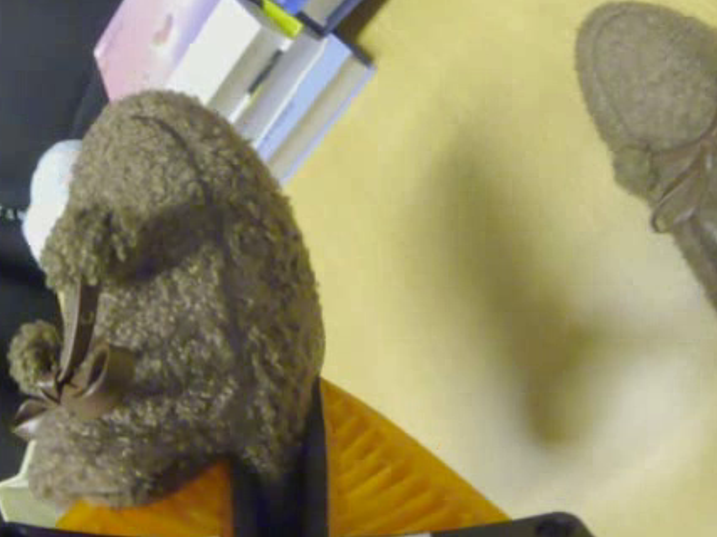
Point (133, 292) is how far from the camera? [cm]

About 11.1 cm.

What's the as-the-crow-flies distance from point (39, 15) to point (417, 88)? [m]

About 0.565 m.

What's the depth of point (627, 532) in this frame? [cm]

Estimated at 24.5 cm.

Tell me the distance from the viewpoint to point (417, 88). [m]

That's 0.349 m.

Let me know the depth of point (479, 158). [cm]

Around 32.0 cm.

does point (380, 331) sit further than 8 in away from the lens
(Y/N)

Y

